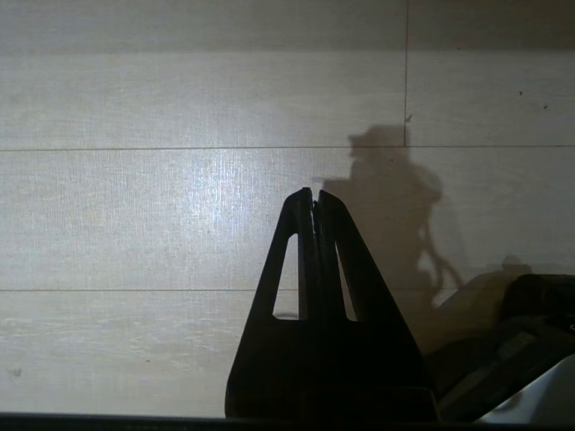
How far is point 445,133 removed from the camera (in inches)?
20.49

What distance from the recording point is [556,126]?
520 mm

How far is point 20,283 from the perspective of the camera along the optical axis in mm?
537

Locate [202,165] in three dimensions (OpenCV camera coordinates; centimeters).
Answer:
(-11.4, -6.8, 52.1)

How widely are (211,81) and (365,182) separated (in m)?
0.24

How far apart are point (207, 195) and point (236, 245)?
3.11 inches

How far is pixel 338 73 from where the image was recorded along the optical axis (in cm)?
51.1

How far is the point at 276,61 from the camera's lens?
1.666ft

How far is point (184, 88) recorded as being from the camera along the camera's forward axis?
0.51 metres

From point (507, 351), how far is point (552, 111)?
0.35 meters

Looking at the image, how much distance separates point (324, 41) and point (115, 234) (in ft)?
1.25

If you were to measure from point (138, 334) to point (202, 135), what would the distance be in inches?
11.54

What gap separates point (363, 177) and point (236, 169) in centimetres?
16.9

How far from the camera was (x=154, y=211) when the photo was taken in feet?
1.73

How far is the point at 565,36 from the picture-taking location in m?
0.51

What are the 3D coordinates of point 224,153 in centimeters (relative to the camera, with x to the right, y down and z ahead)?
(-8.4, -8.3, 51.9)

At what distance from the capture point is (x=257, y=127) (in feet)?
1.70

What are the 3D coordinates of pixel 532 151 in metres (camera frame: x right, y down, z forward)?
(0.326, -0.085, 0.524)
